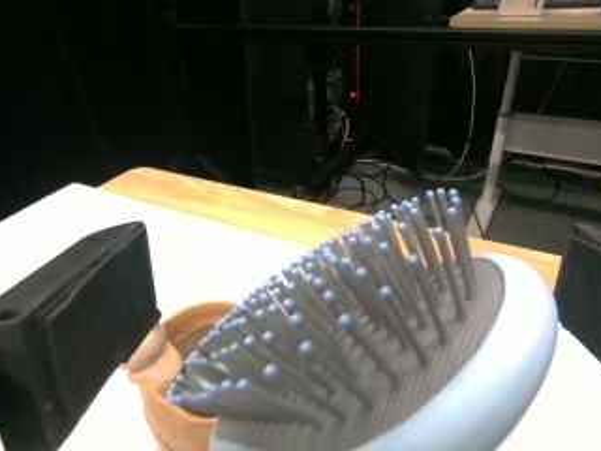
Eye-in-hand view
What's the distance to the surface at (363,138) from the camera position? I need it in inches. 78.3in
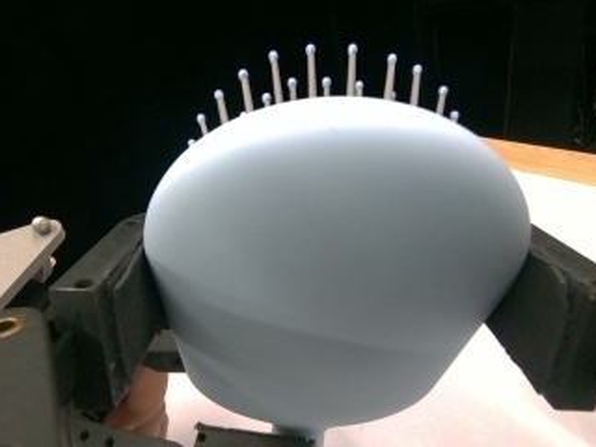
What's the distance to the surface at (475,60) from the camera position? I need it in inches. 50.7in
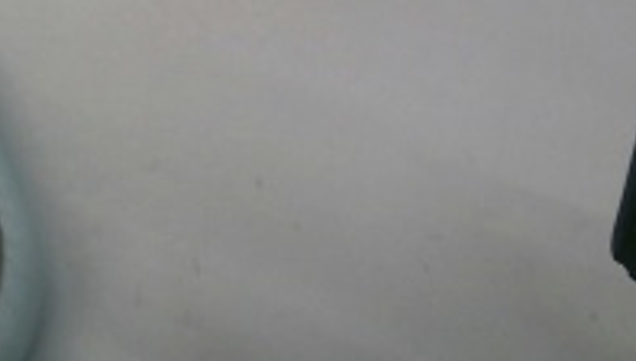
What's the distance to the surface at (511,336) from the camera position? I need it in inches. 5.3in
